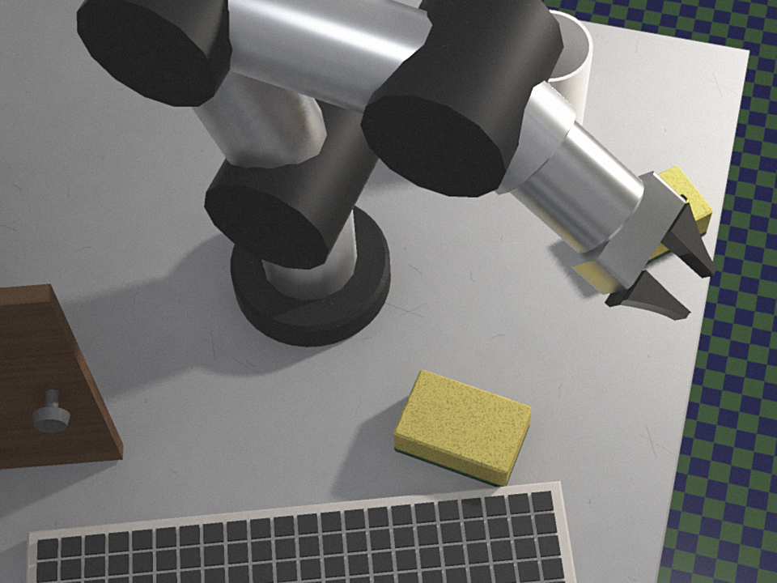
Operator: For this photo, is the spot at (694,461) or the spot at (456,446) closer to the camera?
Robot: the spot at (456,446)
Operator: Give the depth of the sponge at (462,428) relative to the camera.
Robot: 1.194 metres
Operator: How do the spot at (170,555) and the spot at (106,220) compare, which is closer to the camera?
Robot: the spot at (170,555)
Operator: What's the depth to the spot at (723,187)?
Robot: 1.347 metres
